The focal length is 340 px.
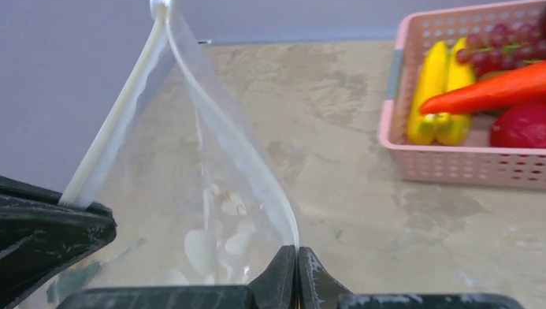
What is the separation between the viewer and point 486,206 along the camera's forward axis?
34.5cm

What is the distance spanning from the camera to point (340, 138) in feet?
1.56

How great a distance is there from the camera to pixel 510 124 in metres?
0.31

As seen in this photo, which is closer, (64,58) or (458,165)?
(458,165)

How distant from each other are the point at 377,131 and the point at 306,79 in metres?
0.17

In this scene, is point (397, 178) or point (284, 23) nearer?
point (397, 178)

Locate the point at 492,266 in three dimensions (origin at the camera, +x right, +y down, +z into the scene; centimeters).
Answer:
(21.6, 11.0, 31.4)

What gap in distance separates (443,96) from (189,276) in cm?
38.6

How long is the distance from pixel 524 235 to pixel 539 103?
0.13m

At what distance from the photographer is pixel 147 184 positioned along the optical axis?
1.927 ft

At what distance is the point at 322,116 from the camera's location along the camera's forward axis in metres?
0.51

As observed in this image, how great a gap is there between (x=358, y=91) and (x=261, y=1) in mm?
259

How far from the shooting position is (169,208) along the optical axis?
53.6 cm

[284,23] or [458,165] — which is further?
[284,23]

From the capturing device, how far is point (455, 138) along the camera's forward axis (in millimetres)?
354

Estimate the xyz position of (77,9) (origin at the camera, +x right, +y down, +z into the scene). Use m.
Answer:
(-0.329, -0.246, 0.616)

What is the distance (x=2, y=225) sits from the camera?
11.9 cm
